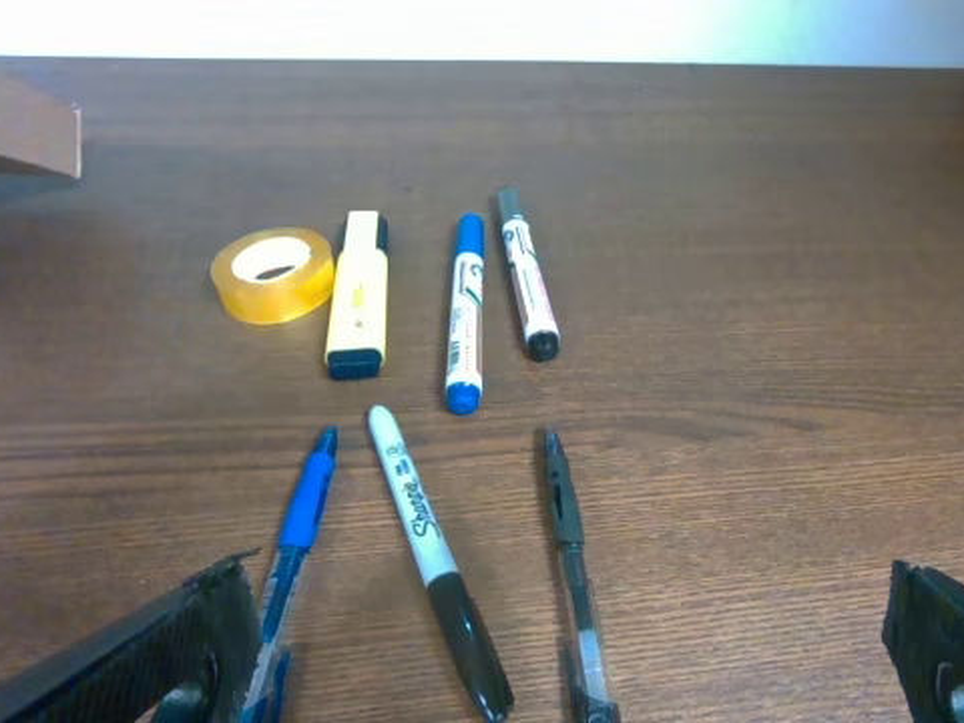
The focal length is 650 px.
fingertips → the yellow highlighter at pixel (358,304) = 24.6 cm.
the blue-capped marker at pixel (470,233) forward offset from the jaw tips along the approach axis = 28.3 cm.
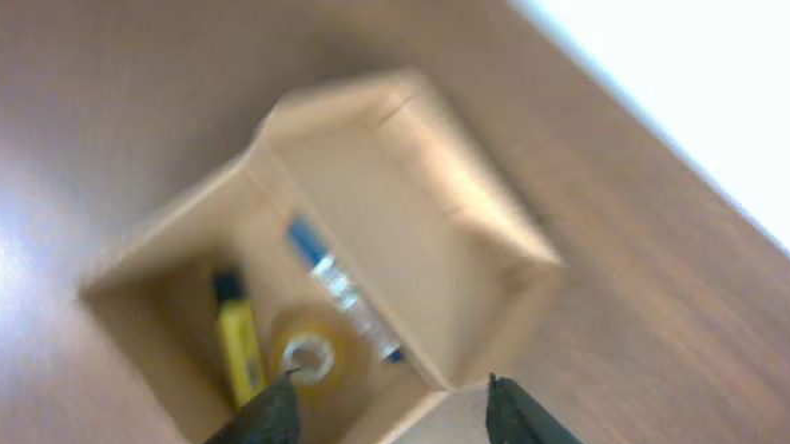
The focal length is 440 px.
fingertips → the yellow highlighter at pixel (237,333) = 27.3 cm.
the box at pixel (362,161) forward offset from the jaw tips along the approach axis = 25.1 cm.
